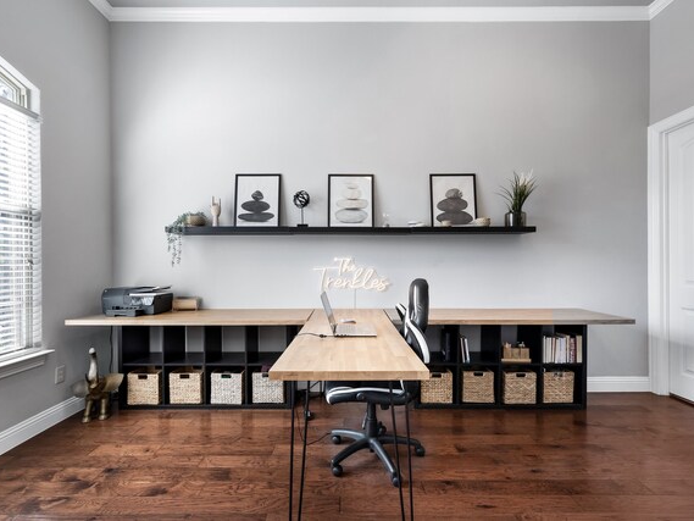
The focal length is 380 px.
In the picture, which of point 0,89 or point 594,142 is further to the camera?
point 594,142

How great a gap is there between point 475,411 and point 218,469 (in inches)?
74.9

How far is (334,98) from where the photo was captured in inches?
135

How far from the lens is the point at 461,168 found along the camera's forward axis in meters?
3.40

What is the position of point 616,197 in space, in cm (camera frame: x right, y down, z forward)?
(240, -56, 334)

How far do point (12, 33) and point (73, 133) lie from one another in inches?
27.7

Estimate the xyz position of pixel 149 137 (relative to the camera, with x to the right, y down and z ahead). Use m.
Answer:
(-1.76, -1.10, 3.47)

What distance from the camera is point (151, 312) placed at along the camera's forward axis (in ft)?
9.99

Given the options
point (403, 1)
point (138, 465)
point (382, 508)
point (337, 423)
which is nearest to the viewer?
point (382, 508)

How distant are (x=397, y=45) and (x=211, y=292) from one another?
274 centimetres

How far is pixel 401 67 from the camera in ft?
11.2

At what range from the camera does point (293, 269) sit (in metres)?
3.45

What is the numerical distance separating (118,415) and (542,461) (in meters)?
2.98

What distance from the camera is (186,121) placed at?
346 cm

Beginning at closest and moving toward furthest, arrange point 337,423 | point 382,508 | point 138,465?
point 382,508, point 138,465, point 337,423

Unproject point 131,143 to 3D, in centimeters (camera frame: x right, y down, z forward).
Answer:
(-192, -104, 347)

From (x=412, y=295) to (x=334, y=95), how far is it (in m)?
2.17

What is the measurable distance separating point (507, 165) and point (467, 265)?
3.15 ft

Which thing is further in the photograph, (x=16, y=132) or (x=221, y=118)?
(x=221, y=118)

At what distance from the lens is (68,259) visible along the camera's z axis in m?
2.96

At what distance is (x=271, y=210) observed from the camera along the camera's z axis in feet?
11.2

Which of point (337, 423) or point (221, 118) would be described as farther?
point (221, 118)

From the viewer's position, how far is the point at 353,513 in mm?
1766
